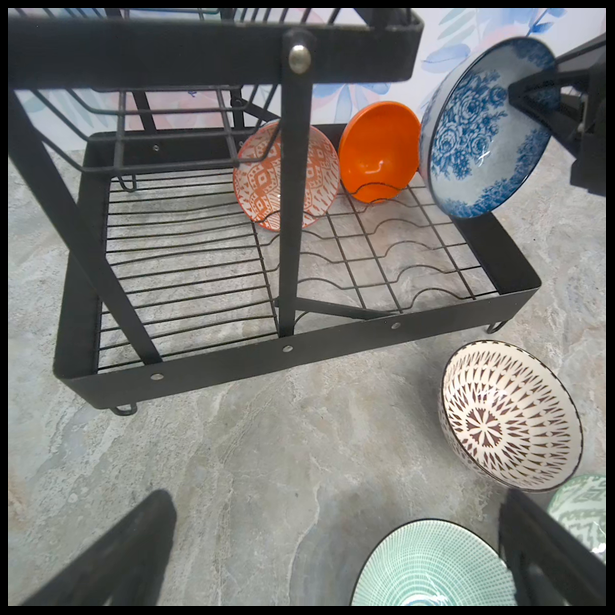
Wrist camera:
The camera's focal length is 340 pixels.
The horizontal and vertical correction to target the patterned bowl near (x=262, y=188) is eight centimetres left and four centimetres up.
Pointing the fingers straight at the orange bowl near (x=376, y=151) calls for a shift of six centimetres right and seven centimetres up.
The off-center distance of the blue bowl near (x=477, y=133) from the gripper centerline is thirteen centimetres right.
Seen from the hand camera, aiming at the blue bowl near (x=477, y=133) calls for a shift up.
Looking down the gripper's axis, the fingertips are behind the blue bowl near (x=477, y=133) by twenty-seven centimetres.
